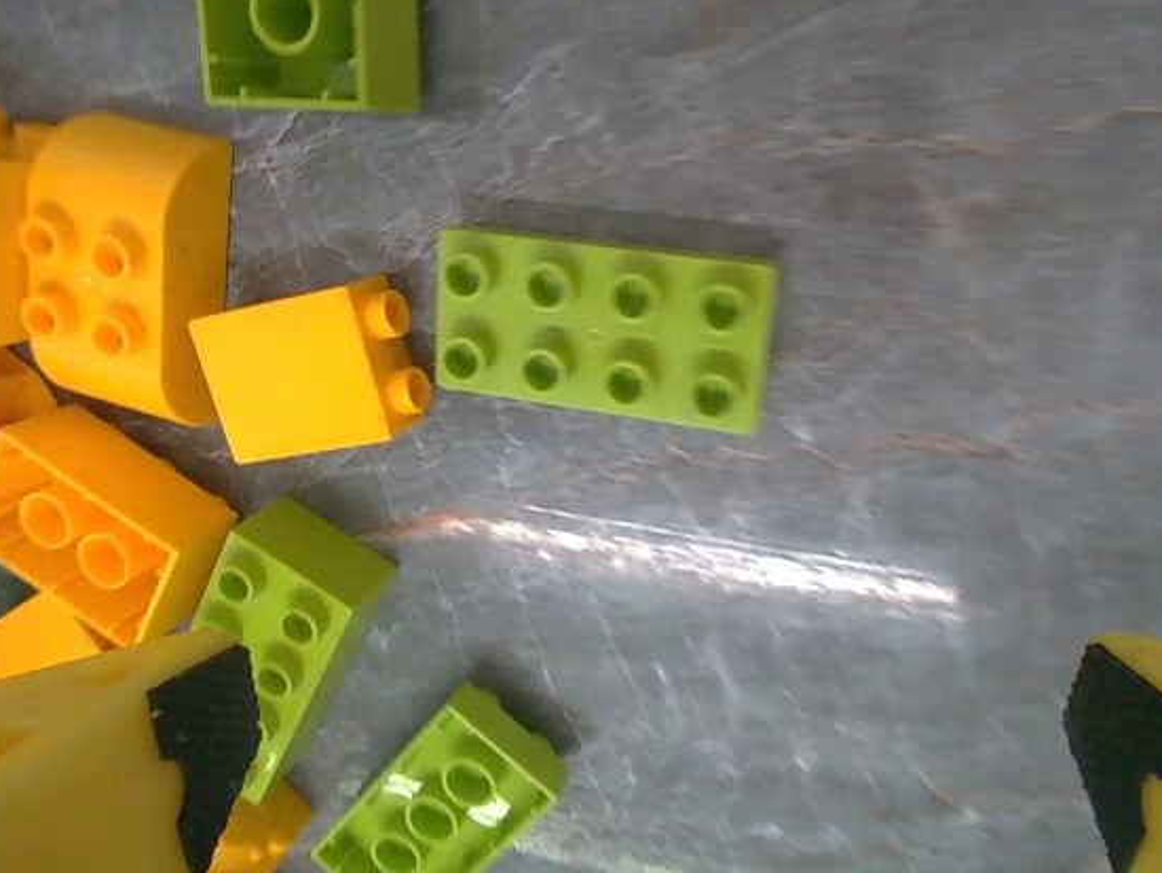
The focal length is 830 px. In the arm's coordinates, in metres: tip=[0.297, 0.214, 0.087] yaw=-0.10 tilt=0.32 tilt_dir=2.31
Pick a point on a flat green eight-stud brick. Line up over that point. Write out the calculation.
Flat green eight-stud brick: pixel (609, 328)
Going straight down, the gripper lands at: (750, 450)
Gap right in the picture: about -0.026 m
Gap up in the picture: about 0.026 m
Picture right, in the arm's axes = (cos(yaw), sin(yaw)) = (cos(-0.10), sin(-0.10)) = (0.995, -0.100)
Picture up, in the arm's axes = (-sin(yaw), cos(yaw)) = (0.100, 0.995)
Move = gap right * picture right + gap up * picture up = -0.026 * (0.995, -0.100) + 0.026 * (0.100, 0.995) = (-0.023, 0.028) m
Goal = tip + move = (0.297, 0.214) + (-0.023, 0.028) = (0.274, 0.242) m
Length of the move = sqrt((-0.023)^2 + 0.028^2) = 0.036 m
Already lined up (within 0.02 m)? 0.036 >= 0.02, so no
